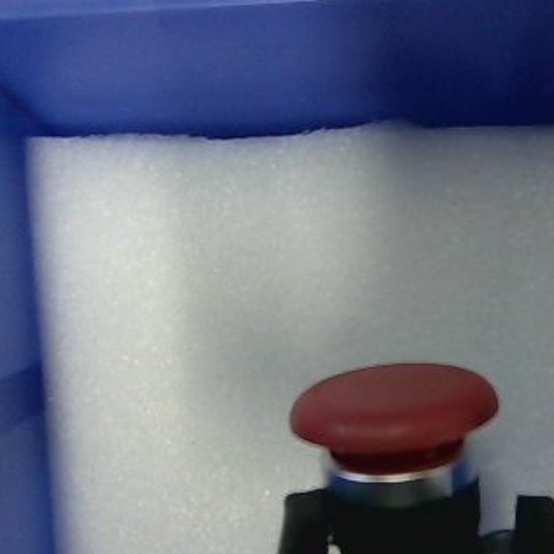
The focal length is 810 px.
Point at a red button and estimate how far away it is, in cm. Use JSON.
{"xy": [387, 418], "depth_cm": 14.8}
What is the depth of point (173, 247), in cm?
19.0
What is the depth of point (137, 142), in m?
0.189
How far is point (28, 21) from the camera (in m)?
0.153
